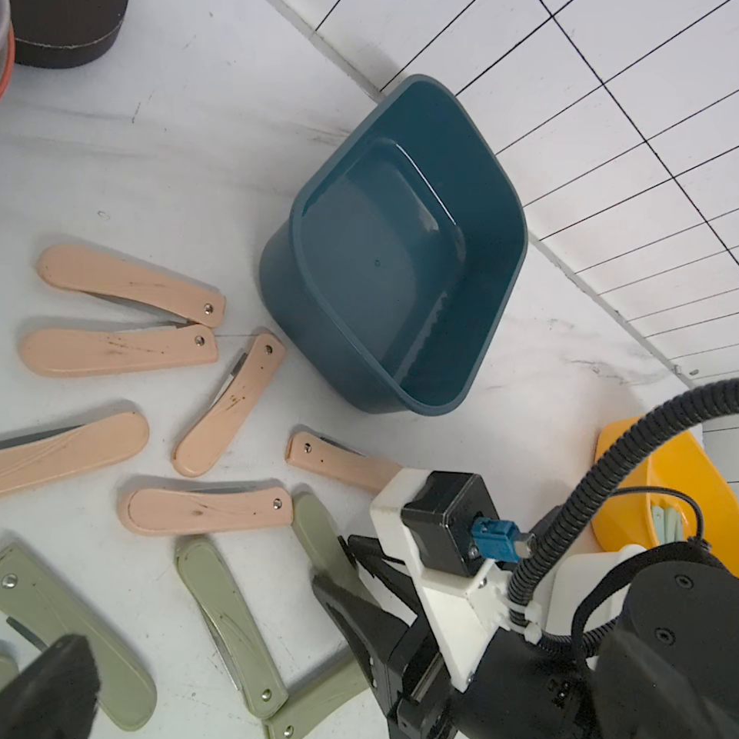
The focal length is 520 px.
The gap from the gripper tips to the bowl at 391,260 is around 36 centimeters.
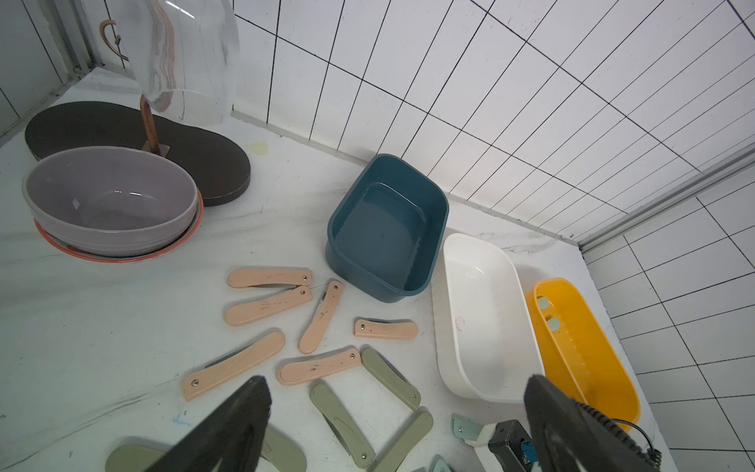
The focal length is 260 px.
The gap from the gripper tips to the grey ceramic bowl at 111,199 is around 35 centimeters.
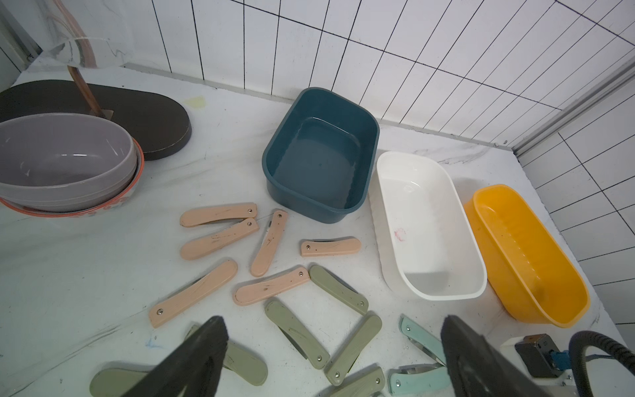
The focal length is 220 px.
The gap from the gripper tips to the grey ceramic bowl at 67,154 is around 36 centimeters.
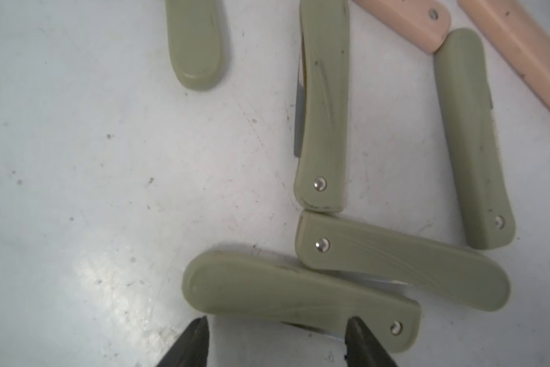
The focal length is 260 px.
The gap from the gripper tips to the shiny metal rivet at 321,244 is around 3 centimeters.
